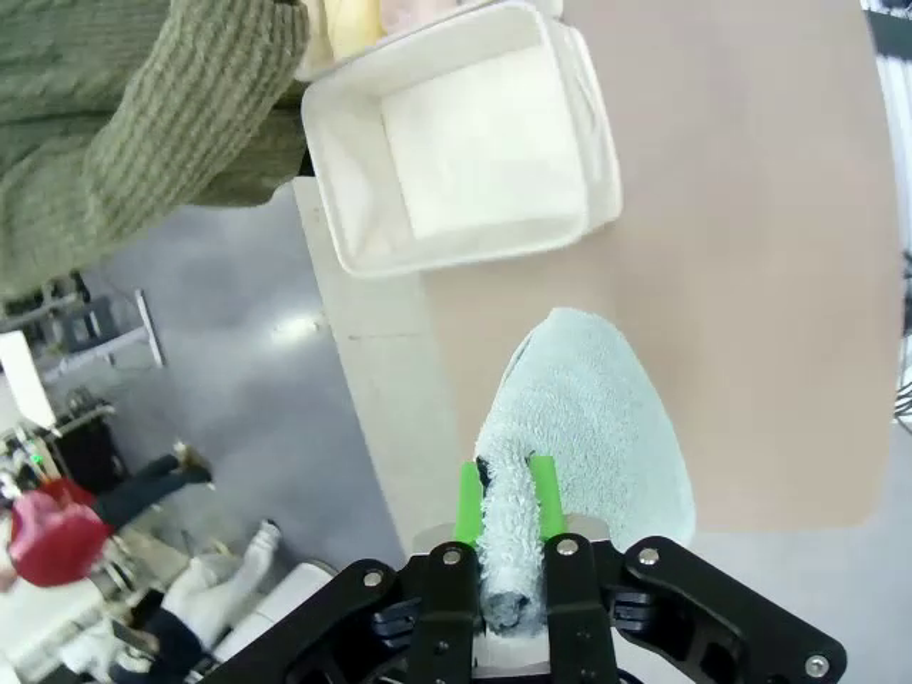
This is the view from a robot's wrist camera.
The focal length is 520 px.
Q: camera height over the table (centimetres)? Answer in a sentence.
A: The camera is 56.7 cm above the table.
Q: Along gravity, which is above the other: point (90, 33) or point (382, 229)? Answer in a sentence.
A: Of point (90, 33) and point (382, 229), point (90, 33) is higher.
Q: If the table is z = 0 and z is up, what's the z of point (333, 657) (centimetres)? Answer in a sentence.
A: Relative to the table, the height of point (333, 657) is 52.9 cm.
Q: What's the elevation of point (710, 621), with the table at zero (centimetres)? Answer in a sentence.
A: Measured up from the table, point (710, 621) is at 49.7 cm.
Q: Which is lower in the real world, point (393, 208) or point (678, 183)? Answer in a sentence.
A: The one that's lower is point (678, 183).
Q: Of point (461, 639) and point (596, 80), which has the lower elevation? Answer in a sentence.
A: Of point (461, 639) and point (596, 80), point (596, 80) is lower.
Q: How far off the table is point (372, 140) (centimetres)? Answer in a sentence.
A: Point (372, 140) is 4.3 cm above the table.
